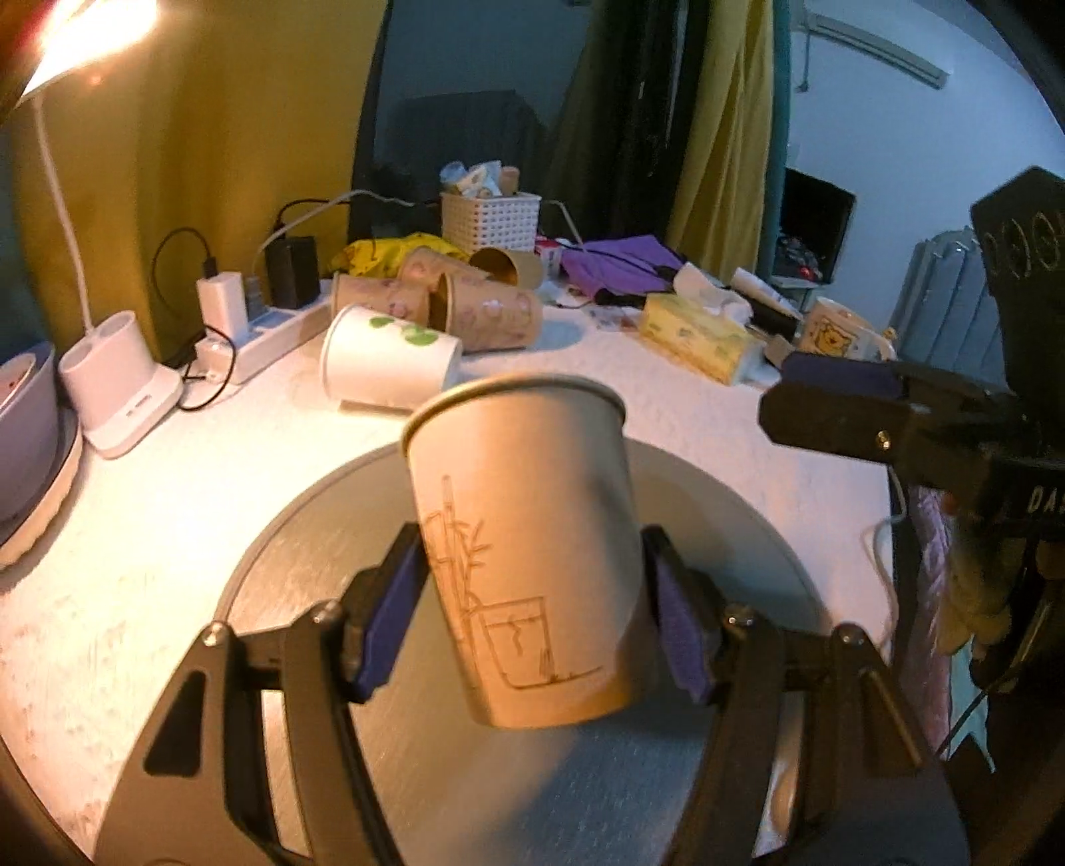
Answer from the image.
Measured across, the tan paper cup comes to fifty-three millimetres.
The distance from the camera to the tan paper cup is eighty-five millimetres.
Between the tissue pack and the round grey plate, the one that comes first in depth is the round grey plate.
The distance of the tan paper cup at pixel column 526, row 533 from the tissue pack at pixel column 699, row 337 is about three hundred thirty-two millimetres.
